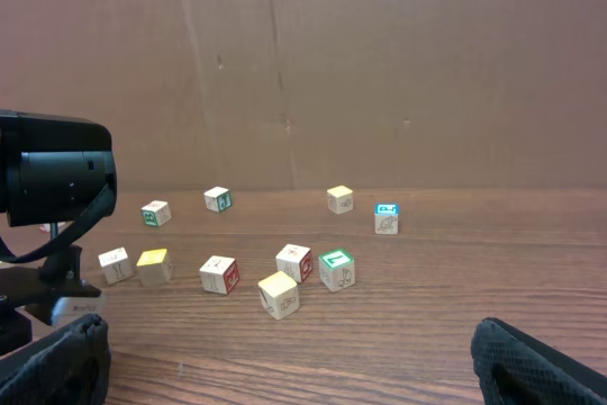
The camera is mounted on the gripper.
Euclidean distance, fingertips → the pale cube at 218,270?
32.0 cm.
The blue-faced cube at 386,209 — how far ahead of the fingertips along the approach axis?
36.1 cm.
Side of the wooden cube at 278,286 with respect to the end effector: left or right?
Left.
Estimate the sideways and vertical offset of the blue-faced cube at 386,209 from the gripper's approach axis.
Right by 11.2 cm, then down by 13.8 cm.
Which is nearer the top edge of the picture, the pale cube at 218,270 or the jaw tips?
The pale cube at 218,270.
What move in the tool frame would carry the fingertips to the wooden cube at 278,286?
Left by 2.2 cm, then down by 15.7 cm, then forward by 22.3 cm.
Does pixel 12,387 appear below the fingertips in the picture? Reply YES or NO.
YES.
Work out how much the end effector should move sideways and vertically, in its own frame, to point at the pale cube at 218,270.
Left by 9.0 cm, then down by 16.4 cm.
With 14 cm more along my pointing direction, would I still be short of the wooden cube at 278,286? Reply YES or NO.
YES.
